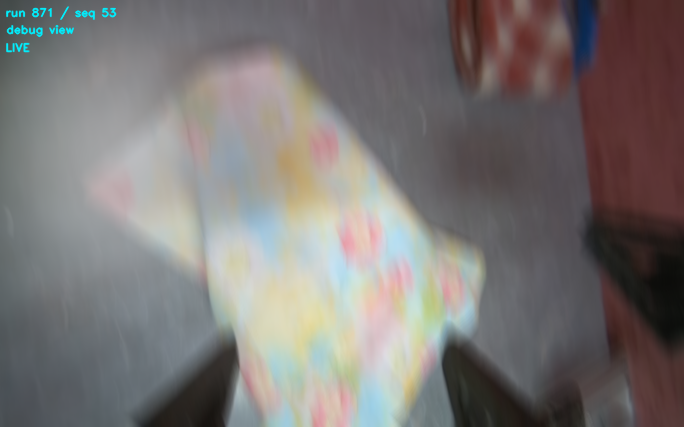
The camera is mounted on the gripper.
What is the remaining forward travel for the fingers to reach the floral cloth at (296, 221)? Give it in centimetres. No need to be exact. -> 14
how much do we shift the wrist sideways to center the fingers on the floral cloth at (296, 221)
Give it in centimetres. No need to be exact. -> left by 4
